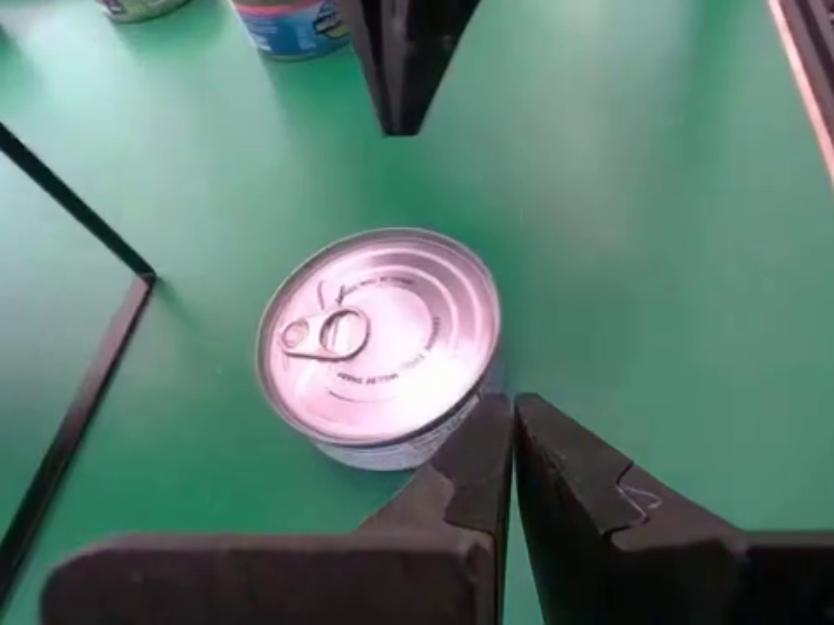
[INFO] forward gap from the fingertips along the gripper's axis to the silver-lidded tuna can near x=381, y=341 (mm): 79
